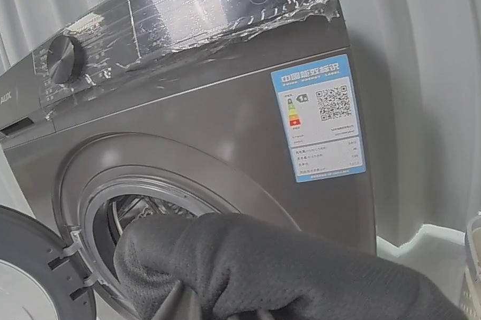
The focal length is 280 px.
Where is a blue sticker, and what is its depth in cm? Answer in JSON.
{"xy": [314, 93], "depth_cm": 22.9}
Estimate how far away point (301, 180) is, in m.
0.26
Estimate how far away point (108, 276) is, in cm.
46.9
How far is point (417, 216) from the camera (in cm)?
76.1
